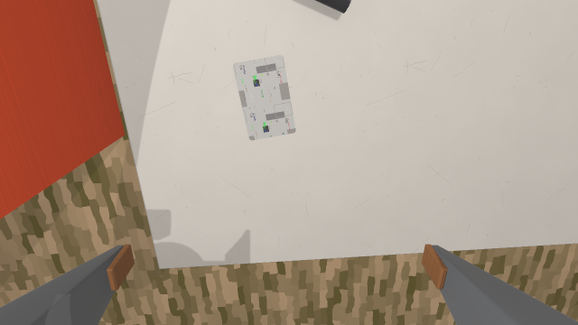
<question>Is the camera more than 50 centimetres away from the card at (265, 97)? True or false?</question>
<answer>false</answer>
<question>What's the camera depth reading for the surface at (349, 81)? (Unit: centimetres) Roughly is fine. Spell it out.</question>
<answer>thirty-six centimetres</answer>
<question>I'd like the distance from the camera to the surface at (14, 285). (Unit: centimetres) Roughly is fine. Spell it out.</question>
<answer>one hundred thirty-one centimetres</answer>
